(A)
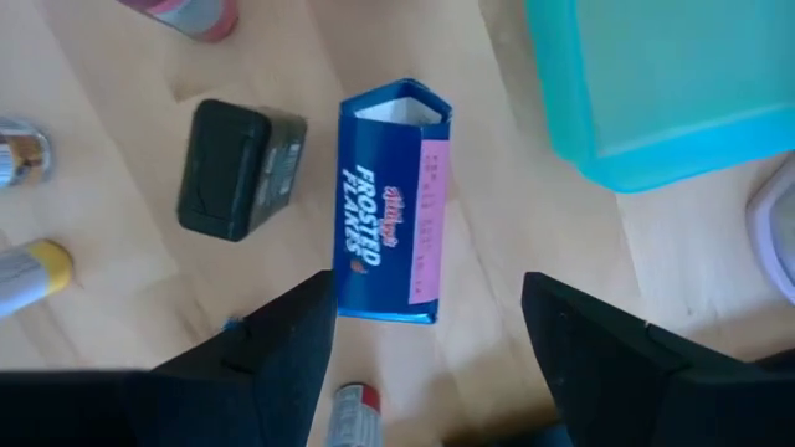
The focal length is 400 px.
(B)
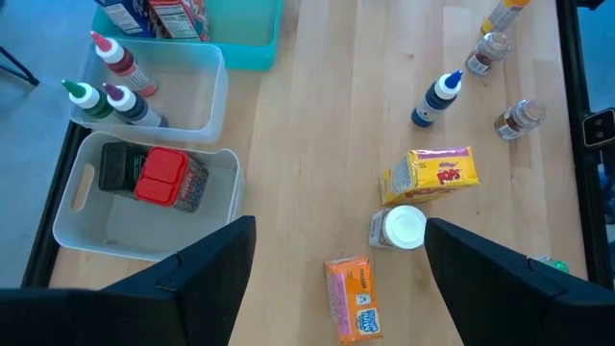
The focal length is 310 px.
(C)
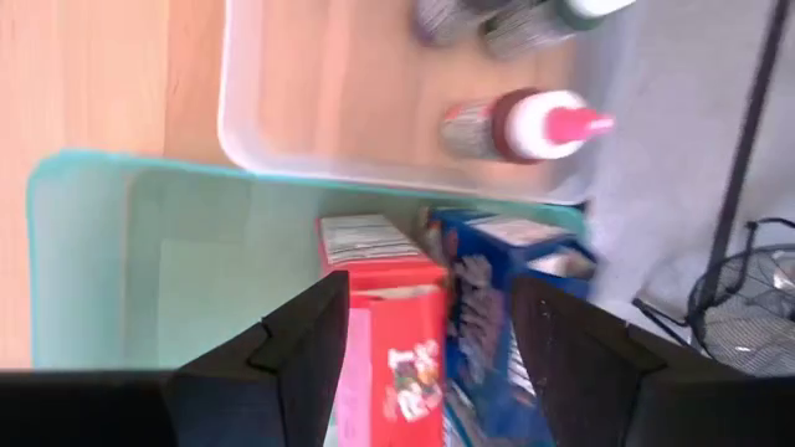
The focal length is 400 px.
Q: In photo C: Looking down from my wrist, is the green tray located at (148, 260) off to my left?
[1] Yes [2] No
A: 1
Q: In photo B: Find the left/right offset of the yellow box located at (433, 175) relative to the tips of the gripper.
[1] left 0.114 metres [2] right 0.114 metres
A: 2
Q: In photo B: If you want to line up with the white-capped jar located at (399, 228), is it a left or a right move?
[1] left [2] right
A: 2
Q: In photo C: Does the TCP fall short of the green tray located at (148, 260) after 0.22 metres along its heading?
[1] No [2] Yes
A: 1
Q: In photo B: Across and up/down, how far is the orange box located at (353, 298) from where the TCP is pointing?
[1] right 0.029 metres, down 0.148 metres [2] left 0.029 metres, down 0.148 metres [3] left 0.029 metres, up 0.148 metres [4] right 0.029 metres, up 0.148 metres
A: 1
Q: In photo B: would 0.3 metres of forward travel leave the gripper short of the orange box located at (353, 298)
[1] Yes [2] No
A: 2
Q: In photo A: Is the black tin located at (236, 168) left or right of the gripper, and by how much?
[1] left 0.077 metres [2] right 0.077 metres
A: 1
